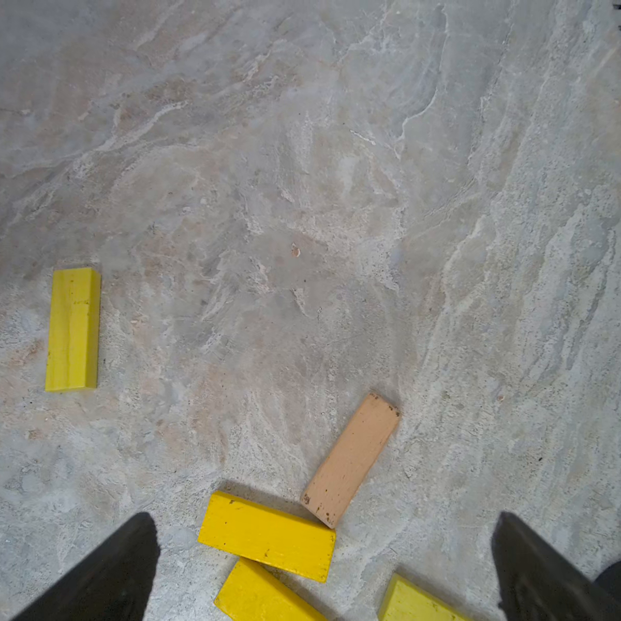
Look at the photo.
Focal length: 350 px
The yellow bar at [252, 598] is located 0.18 m from the end effector's fingertips.
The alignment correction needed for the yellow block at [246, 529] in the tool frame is 0.05 m to the left and 0.13 m down.
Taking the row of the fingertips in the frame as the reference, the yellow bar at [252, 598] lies below it.
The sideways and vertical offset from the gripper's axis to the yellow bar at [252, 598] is 0.04 m to the left and 0.16 m down.
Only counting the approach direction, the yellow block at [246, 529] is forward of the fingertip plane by 0.09 m.
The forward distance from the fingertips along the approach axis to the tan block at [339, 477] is 0.12 m.
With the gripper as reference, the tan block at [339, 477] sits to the right.
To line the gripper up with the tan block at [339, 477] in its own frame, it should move 0.01 m to the right and 0.11 m down.
